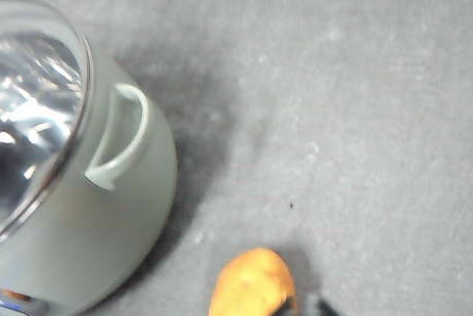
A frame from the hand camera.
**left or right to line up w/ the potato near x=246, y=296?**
left

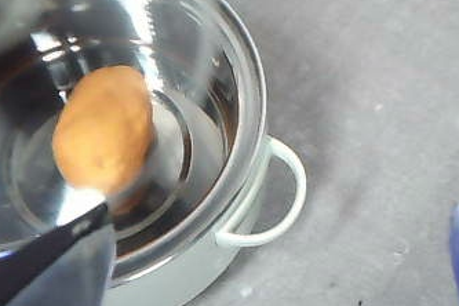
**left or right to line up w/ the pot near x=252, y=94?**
left

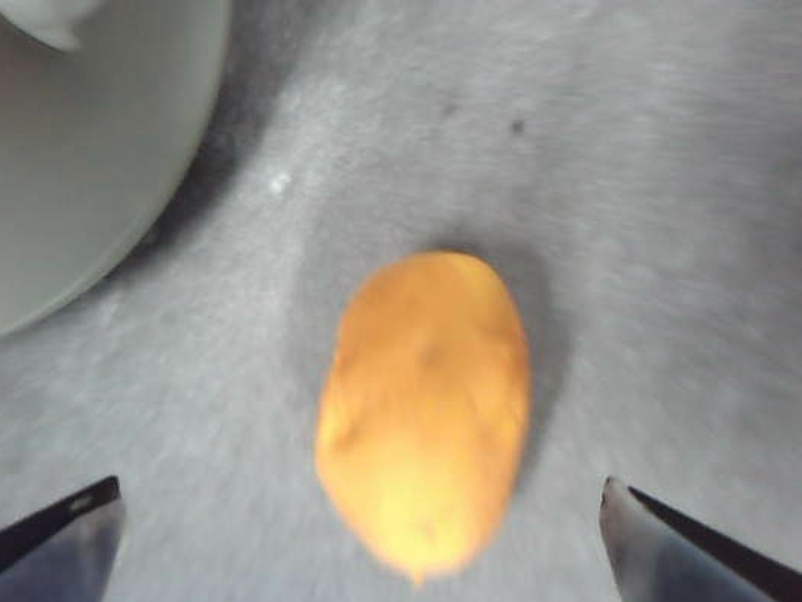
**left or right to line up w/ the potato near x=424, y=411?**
right

